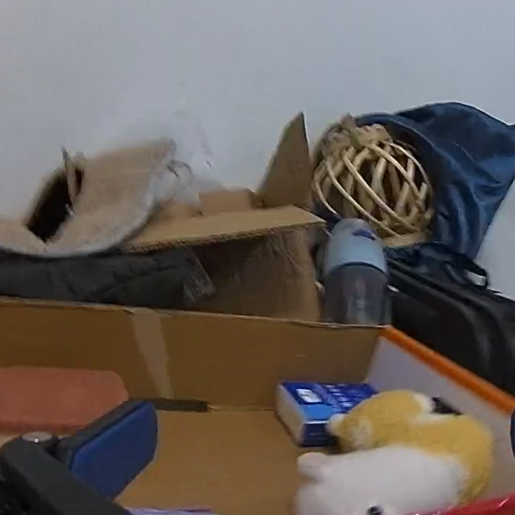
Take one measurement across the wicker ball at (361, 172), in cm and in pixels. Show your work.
Physical size ≈ 20.3 cm
Edge pixels: (318, 151), (432, 208)
Size in the image = √((432 − 318)² + (208 − 151)²) = 127 px
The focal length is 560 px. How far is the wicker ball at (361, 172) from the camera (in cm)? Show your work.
Depth = focal length × physical size / size in the image = 560 × 20.3 / 127 = 89.5 cm
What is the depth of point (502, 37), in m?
1.086
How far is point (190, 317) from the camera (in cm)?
36.4
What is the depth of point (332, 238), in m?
0.634
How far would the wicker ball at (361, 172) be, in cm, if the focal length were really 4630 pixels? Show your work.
Depth = focal length × physical size / size in the image = 4630 × 20.3 / 127 = 740.1 cm
